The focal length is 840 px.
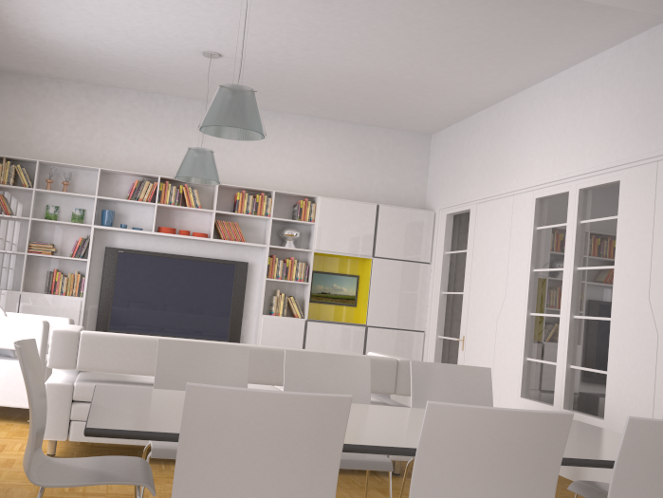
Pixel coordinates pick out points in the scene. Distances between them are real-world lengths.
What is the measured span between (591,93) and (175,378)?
15.0 feet

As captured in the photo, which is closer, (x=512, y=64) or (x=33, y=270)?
(x=512, y=64)

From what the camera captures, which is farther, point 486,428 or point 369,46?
point 369,46

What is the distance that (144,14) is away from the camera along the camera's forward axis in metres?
7.12

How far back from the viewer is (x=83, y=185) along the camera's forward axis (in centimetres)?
961

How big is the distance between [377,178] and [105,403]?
302 inches

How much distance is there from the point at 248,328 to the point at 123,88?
126 inches

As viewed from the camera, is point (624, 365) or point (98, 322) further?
point (98, 322)

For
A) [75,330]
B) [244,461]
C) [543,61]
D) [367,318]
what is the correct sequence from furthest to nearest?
[367,318] > [543,61] > [75,330] > [244,461]

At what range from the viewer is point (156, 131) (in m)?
9.94

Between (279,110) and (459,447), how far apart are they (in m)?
8.11

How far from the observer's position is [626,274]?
20.8 feet

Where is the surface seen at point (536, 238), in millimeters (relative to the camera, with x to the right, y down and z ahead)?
(1902, -98, 7850)

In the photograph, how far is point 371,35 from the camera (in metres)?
7.12

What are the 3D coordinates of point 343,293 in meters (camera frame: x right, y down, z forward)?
(0.15, 0.54, 10.31)

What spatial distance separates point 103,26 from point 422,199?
4.74 meters

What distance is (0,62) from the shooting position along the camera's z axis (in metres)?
9.16

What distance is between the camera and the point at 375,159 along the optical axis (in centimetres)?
1059

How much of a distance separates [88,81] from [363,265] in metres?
3.93

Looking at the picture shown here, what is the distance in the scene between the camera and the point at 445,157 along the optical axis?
1024 cm

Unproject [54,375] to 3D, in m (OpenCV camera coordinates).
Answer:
(-1.98, 0.90, 6.00)

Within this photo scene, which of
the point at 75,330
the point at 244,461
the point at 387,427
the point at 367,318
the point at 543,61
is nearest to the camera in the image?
the point at 244,461

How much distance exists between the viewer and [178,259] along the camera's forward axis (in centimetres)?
977
